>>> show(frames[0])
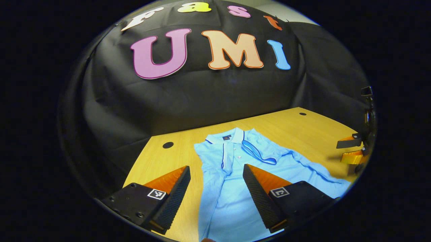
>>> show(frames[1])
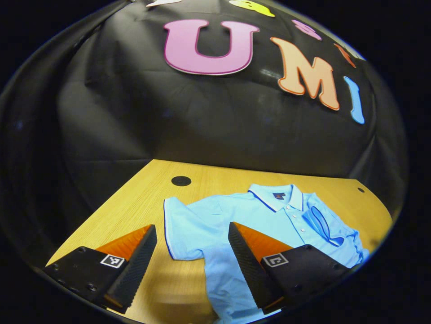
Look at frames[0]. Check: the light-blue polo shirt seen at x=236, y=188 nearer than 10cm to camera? nope
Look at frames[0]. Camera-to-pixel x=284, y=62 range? 50.2cm
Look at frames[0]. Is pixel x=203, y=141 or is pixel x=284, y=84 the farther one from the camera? pixel x=284, y=84
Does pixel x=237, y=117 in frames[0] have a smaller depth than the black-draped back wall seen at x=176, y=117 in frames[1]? nope
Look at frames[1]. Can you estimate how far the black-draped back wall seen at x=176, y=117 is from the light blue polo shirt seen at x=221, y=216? 34.2cm
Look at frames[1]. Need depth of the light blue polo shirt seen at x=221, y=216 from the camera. 25.8cm
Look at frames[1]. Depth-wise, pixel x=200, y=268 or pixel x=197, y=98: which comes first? pixel x=200, y=268
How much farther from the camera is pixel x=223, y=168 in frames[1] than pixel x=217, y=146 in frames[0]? 8.9cm
